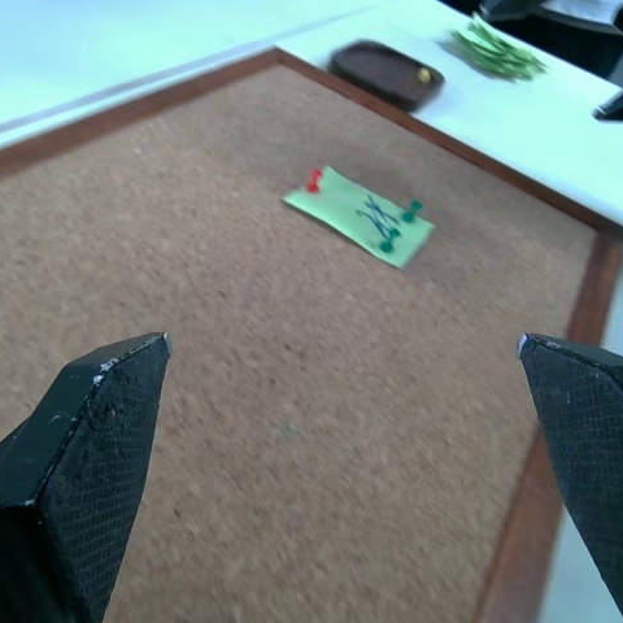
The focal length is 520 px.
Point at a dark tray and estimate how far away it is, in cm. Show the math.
Position in the image: (388, 75)
Opposite edges: (339, 49), (434, 97)
Apparent size = √((434 - 339)² + (97 - 49)²) = 106 px
Real size ≈ 8.8 cm
Depth = focal length × real size / apparent size = 520 × 8.8 / 106 = 43.2 cm
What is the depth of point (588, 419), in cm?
8.1
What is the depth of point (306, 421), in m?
0.190
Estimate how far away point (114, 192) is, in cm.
24.4
